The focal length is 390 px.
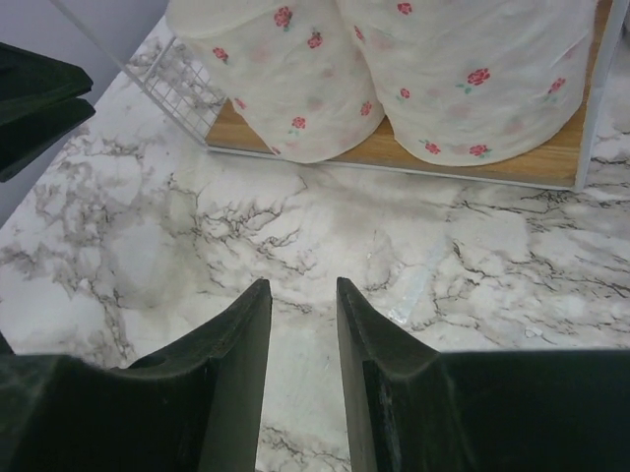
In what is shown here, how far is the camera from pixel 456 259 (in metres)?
0.220

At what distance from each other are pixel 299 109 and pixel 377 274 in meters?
0.111

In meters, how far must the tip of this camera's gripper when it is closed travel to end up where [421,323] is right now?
0.094

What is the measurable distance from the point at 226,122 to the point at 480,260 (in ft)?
0.812

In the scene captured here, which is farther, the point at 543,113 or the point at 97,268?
the point at 97,268

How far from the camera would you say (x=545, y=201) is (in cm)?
21.2

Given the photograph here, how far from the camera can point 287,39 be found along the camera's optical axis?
0.637 feet

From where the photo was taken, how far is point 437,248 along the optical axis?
22.8 centimetres

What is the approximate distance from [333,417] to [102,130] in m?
0.451

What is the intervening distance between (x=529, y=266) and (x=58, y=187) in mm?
510

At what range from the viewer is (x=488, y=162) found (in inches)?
8.66

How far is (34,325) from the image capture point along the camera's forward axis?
36.7cm

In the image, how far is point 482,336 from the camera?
197 millimetres

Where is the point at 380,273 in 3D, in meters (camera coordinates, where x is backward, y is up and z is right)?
(-0.236, -0.022, 0.038)

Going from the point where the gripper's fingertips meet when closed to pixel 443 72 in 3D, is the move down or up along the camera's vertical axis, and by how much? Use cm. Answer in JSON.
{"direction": "up", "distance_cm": 9.3}

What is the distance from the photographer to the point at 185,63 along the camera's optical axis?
1.511 ft

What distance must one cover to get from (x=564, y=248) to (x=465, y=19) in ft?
0.411

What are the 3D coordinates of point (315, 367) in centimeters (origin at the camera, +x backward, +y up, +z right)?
(-22.8, -7.6, -0.1)

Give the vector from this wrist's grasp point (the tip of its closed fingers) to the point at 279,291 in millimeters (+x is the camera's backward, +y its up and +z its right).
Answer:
(-113, -17, -20)

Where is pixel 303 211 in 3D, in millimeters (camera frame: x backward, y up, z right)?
(-283, 19, -10)

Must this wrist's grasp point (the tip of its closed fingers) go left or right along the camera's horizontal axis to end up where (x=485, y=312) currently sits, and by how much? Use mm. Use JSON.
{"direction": "right", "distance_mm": 94}

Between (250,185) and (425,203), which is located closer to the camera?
(425,203)

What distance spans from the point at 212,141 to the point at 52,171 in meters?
0.285

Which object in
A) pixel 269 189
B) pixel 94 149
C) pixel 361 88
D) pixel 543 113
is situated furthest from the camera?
pixel 94 149

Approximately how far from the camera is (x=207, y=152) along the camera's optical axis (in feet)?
1.198

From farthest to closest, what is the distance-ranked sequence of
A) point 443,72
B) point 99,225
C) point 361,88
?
1. point 99,225
2. point 361,88
3. point 443,72

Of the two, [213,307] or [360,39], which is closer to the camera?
[360,39]
